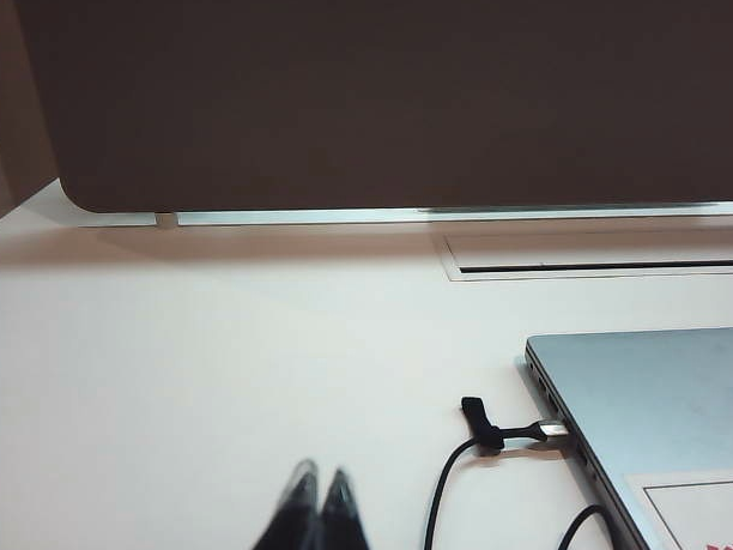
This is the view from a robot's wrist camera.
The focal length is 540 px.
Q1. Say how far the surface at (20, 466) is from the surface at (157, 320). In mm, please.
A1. I'd say 161 millimetres.

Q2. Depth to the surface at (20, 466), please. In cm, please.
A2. The depth is 31.4 centimetres.

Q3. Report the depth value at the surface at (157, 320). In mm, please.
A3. 456 millimetres or so.

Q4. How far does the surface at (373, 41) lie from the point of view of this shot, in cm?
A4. Depth: 53.9 centimetres.

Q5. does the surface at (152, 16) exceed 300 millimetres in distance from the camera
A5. yes

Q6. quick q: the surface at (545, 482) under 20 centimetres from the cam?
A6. no

